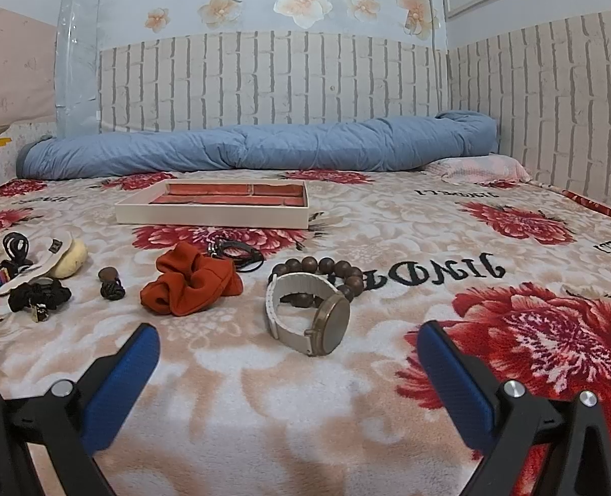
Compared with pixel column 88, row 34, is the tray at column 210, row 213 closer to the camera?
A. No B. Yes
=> B.
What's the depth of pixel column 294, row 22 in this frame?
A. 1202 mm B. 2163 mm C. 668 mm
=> A.
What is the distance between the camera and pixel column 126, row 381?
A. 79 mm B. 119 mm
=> A.
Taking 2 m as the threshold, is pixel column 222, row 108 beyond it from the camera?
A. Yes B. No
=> B.
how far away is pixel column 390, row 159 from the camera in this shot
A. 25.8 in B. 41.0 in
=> B.
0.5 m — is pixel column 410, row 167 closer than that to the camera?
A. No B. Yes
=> A.
